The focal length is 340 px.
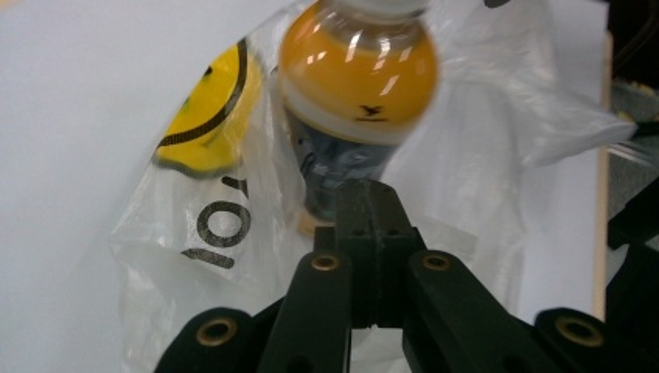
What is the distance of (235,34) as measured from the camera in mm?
290

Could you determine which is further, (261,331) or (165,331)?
(165,331)

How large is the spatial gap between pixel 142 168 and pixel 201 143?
5.4 centimetres

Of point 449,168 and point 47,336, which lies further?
point 449,168

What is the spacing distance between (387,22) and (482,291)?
8.1 centimetres

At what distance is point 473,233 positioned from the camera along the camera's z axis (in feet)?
0.749

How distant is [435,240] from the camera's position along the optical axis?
0.223 metres

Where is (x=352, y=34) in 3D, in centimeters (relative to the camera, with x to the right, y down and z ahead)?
(0.7, -4.7, 10.3)

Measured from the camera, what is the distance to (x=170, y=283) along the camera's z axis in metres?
0.192

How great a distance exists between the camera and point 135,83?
254 millimetres

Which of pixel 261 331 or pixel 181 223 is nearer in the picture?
pixel 261 331

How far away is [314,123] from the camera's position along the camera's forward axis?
0.120 metres

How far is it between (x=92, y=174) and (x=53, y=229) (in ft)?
0.128

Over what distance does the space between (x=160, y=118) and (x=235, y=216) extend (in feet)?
0.329

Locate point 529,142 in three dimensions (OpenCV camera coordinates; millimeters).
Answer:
(161, -36, 270)

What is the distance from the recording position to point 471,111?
0.918 feet

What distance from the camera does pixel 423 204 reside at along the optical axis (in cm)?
23.4
